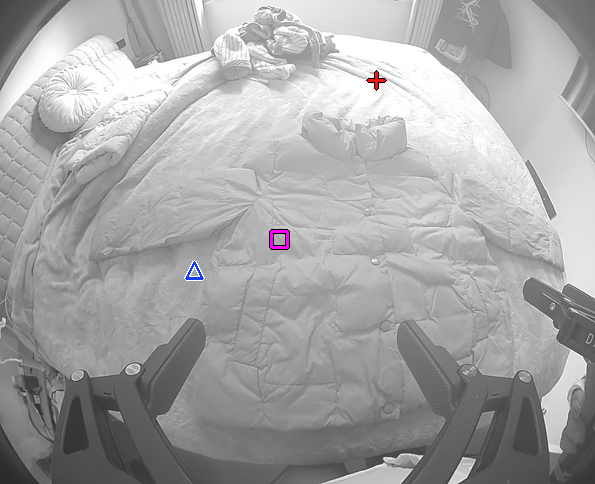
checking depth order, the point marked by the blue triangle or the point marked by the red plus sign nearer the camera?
the point marked by the blue triangle
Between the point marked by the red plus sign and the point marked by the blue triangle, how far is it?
approx. 32.1 inches
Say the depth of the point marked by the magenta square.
approx. 14.3 inches
